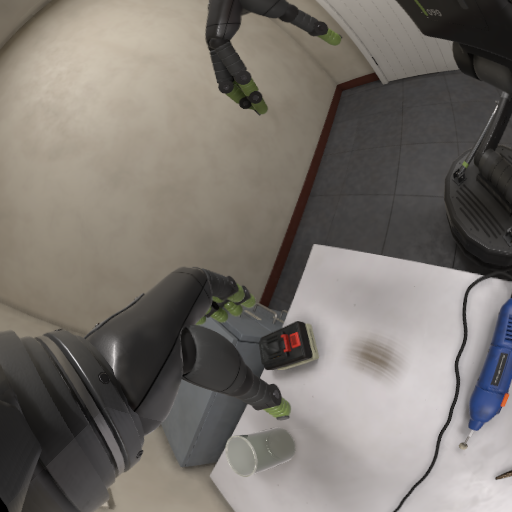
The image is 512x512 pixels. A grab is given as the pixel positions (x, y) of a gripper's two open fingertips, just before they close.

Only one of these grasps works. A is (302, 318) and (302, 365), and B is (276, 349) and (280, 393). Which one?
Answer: A

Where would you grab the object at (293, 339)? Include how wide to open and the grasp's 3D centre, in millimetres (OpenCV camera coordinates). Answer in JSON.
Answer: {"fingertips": [[283, 325], [291, 369]], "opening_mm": 90, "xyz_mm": [60, 174, 399]}

